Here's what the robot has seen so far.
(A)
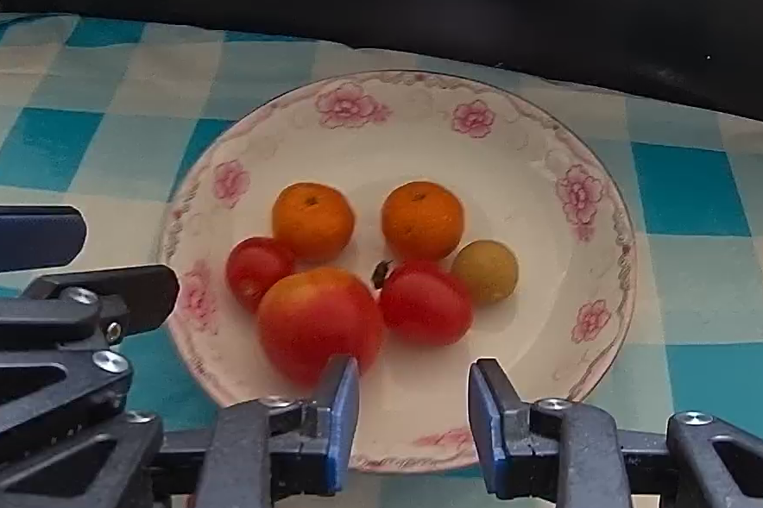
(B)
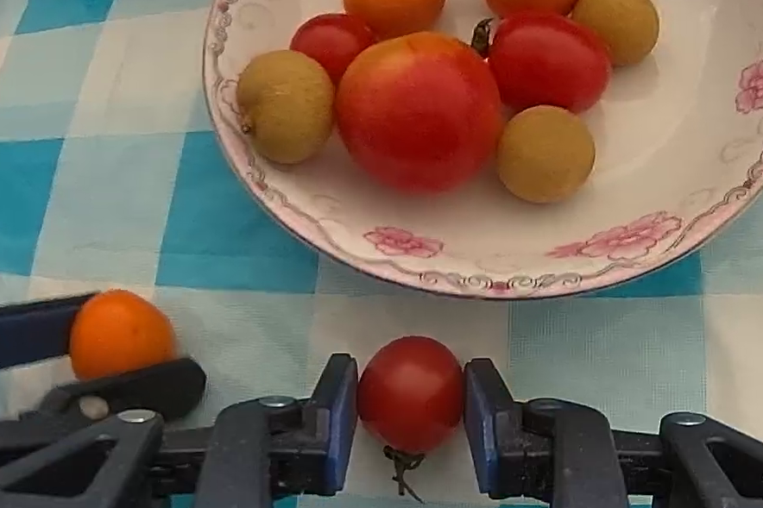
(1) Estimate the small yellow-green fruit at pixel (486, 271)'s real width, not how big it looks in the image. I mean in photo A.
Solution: The span of the small yellow-green fruit at pixel (486, 271) from edge to edge is 23 mm.
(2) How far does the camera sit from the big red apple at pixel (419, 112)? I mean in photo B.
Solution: The big red apple at pixel (419, 112) has a depth from the camera of 154 mm.
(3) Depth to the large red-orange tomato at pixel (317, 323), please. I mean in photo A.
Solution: The distance between the lens and the large red-orange tomato at pixel (317, 323) is 205 mm.
